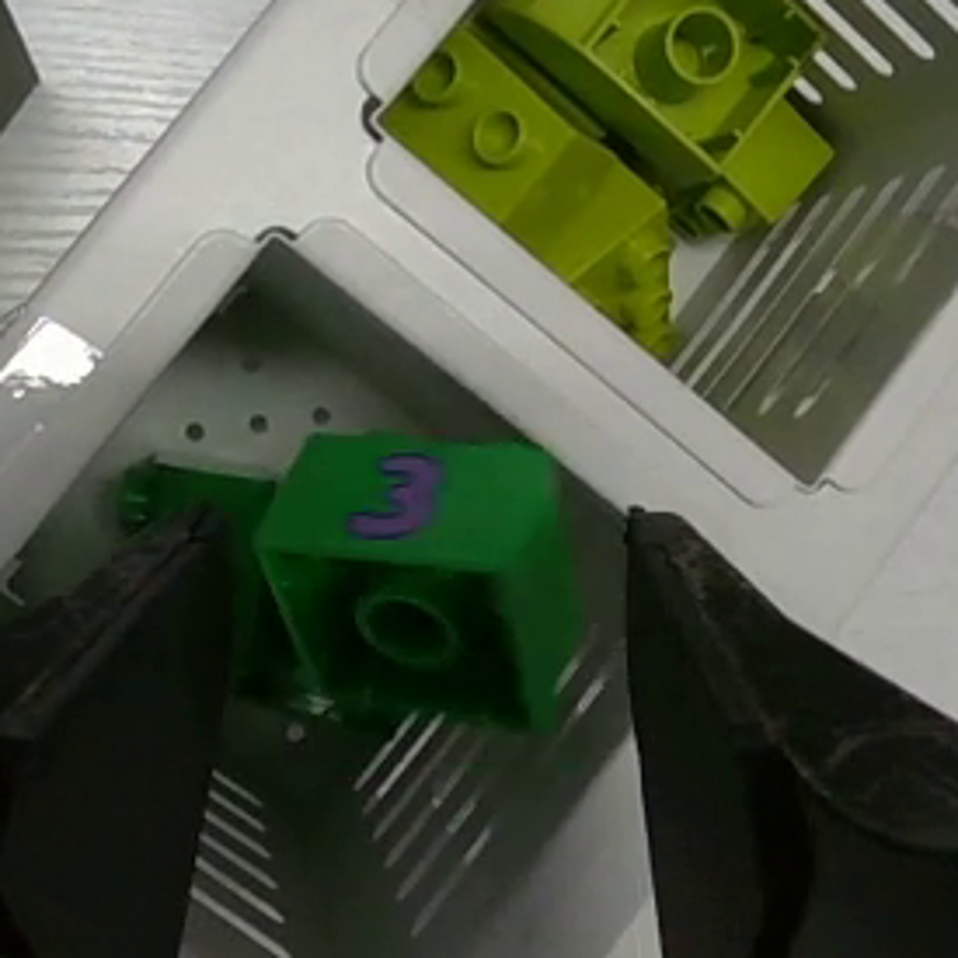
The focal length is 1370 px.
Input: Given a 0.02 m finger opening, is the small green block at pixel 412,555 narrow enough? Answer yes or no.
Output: no
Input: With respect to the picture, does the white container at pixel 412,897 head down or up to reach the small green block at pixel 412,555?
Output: up
